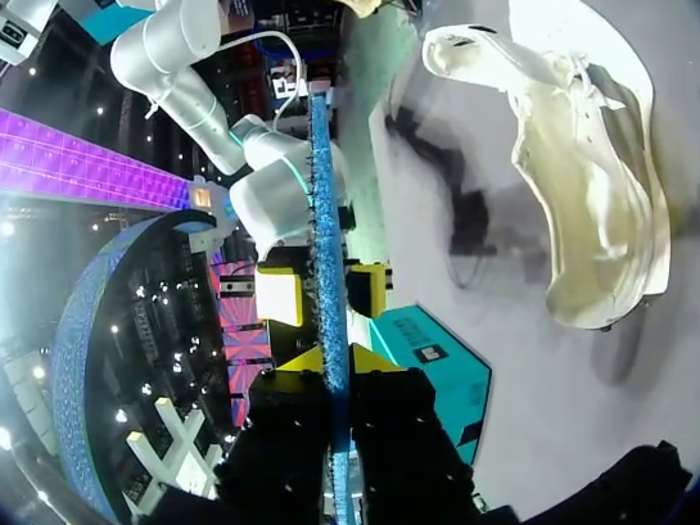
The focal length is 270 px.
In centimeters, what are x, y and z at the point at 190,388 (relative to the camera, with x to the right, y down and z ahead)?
(-373.3, 301.8, 511.6)

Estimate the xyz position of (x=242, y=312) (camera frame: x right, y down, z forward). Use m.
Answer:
(-2.652, 1.257, 6.275)

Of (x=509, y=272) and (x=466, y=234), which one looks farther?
(x=466, y=234)

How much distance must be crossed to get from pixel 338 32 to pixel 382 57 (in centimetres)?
243.9

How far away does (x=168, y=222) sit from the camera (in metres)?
4.84

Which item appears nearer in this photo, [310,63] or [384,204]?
[384,204]

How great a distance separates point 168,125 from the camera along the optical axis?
4.81m

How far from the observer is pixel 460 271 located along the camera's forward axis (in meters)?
0.47

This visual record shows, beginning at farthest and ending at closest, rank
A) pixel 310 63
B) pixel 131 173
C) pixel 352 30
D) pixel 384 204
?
pixel 310 63, pixel 131 173, pixel 352 30, pixel 384 204

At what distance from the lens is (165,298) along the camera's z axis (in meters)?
4.92

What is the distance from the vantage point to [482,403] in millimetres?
403

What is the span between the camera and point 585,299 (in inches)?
4.45

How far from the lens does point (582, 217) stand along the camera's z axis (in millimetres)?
135

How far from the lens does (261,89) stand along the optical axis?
526.1 cm

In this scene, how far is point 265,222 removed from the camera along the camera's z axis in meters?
0.32

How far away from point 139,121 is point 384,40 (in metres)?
5.17

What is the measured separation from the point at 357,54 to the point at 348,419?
4.21m

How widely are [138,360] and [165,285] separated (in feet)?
5.92

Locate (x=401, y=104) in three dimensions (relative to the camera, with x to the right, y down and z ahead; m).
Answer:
(0.123, -0.377, 0.566)

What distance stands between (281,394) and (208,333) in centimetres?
722.1

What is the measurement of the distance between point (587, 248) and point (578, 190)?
0.139 feet

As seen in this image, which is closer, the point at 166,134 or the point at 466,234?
the point at 466,234

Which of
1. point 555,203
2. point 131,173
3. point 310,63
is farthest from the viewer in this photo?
point 310,63
